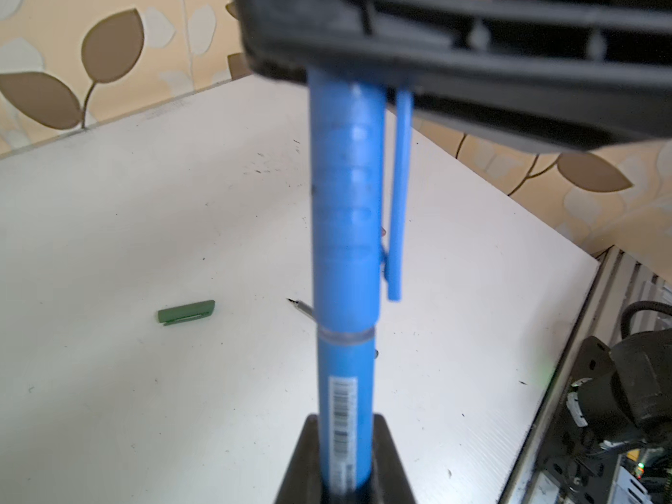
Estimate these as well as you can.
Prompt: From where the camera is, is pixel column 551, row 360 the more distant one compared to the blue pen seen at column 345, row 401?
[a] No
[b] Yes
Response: b

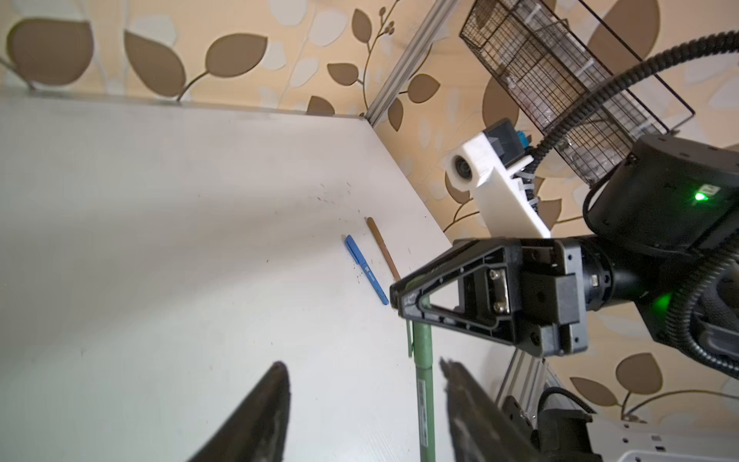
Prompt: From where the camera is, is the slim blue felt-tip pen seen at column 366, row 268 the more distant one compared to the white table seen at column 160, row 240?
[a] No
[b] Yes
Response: b

